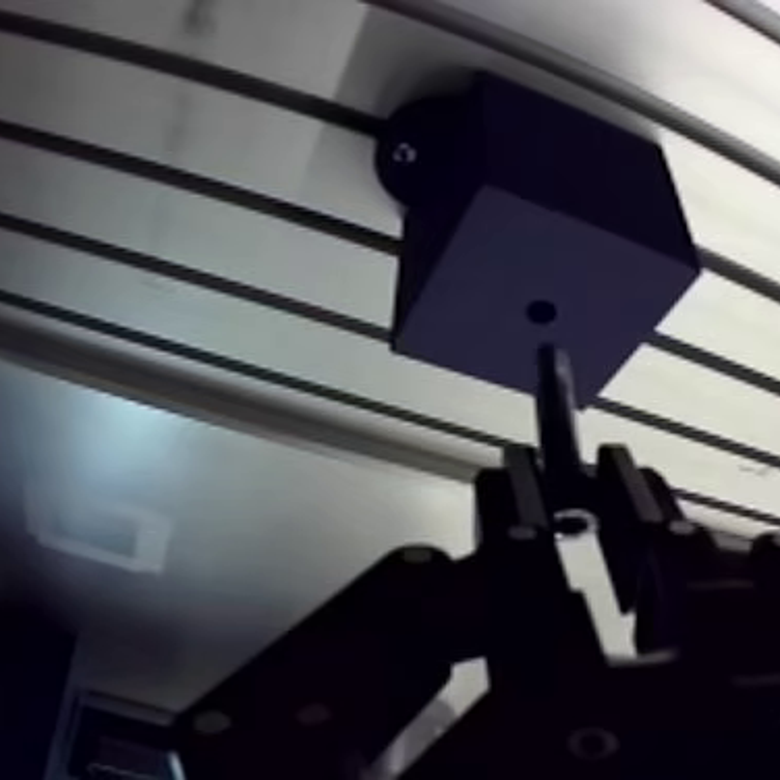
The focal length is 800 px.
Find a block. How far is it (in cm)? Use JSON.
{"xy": [530, 216], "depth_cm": 21.9}
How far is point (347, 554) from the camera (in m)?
0.492
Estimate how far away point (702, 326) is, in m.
0.341
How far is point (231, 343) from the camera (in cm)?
36.7
